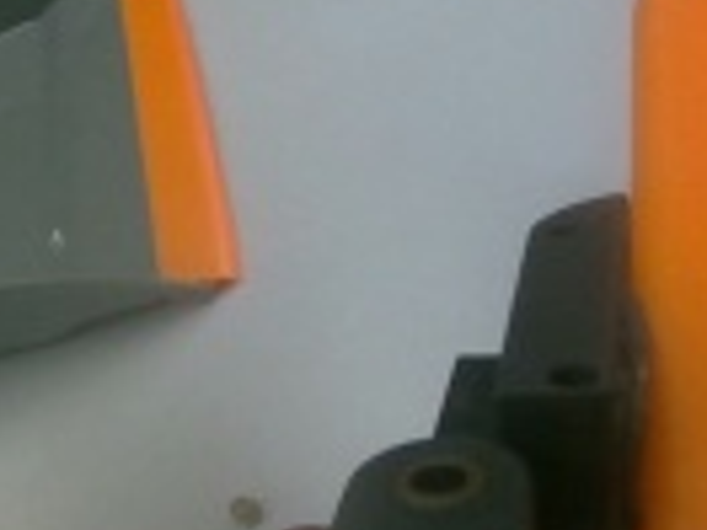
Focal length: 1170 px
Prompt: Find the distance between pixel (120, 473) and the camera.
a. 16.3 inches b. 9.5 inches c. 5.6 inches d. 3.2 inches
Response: b

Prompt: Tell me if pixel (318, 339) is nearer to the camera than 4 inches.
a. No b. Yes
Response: a

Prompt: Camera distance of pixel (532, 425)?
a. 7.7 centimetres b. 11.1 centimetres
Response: a

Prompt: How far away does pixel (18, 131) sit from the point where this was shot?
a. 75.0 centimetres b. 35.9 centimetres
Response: b

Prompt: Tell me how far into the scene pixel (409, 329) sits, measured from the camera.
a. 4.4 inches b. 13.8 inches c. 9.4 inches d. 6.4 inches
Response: c

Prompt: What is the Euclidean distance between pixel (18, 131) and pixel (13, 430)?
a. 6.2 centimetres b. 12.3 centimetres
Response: b

